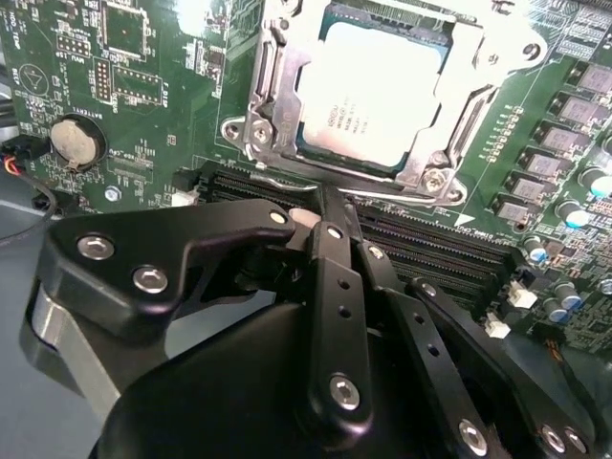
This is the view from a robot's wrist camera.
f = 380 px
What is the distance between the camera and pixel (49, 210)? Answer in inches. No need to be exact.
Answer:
7 in
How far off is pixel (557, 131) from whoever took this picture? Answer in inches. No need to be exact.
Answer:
5 in
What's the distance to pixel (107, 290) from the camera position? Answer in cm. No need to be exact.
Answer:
6 cm
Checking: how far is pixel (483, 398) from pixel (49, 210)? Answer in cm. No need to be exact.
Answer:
18 cm
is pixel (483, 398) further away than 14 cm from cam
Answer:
no
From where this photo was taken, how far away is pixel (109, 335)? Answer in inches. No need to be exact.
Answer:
3 in
